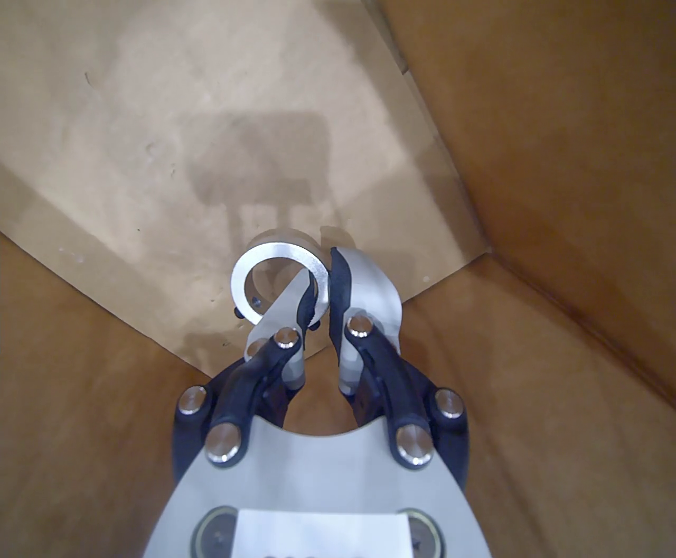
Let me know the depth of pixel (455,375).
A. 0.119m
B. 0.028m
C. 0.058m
A
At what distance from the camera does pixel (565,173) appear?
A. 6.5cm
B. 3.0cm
A
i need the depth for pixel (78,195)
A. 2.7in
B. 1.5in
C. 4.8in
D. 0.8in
C
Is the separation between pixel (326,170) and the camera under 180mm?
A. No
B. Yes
B
